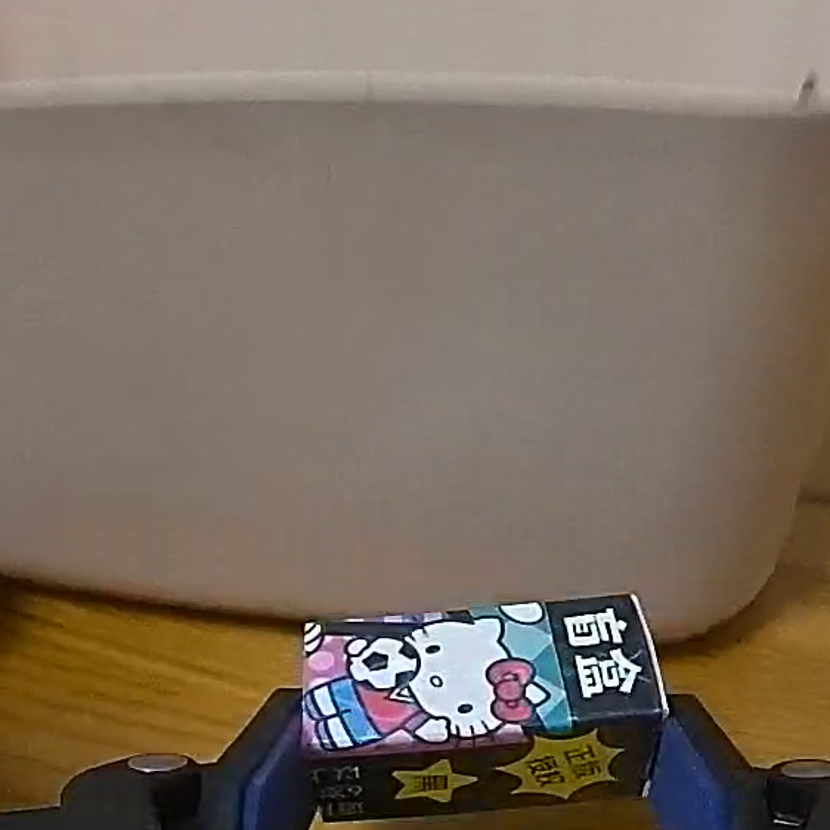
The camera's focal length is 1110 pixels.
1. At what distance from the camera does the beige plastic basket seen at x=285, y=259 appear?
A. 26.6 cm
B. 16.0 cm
B
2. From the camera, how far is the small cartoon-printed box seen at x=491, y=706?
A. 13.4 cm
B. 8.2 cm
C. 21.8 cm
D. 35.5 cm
A
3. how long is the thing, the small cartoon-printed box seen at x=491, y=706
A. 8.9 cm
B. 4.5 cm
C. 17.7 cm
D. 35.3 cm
B
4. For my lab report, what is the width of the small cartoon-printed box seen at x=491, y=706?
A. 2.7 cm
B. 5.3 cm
A
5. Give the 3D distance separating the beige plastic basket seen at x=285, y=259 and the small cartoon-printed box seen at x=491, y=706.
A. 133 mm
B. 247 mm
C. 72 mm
C
